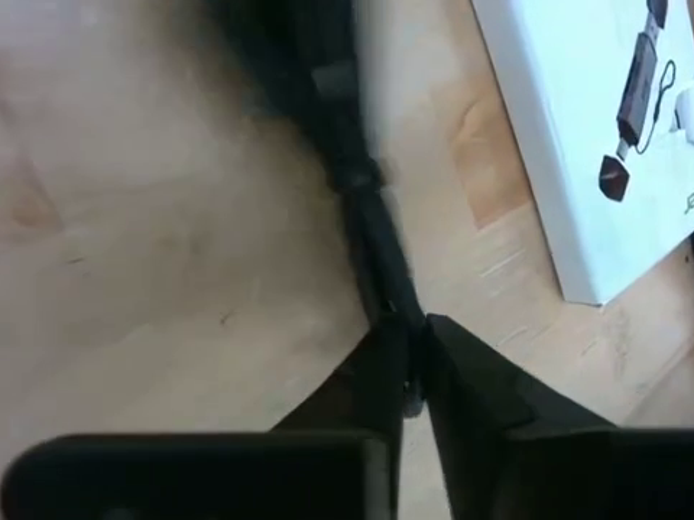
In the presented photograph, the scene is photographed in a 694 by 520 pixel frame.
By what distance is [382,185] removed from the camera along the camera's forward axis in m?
0.12

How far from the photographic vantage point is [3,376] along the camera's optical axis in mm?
89

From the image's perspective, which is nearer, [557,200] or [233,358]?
[233,358]

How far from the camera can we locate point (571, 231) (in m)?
0.14

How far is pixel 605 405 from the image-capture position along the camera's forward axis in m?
0.17

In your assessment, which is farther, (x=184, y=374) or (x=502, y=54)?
(x=502, y=54)

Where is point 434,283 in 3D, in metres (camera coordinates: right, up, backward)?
(0.024, -0.007, -0.130)

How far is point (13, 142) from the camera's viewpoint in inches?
3.47

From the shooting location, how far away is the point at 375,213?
11.6cm

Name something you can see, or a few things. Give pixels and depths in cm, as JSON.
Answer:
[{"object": "packet", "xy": [597, 130], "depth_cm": 13.8}]

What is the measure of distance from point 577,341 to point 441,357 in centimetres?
9.5

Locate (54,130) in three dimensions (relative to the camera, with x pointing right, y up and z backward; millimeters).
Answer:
(-54, 24, -91)

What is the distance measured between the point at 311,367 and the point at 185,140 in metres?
0.06

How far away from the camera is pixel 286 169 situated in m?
0.11

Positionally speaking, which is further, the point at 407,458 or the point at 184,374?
the point at 407,458

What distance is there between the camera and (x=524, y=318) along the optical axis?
146mm

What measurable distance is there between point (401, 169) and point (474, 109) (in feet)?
0.10

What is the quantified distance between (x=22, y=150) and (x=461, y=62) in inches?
4.22
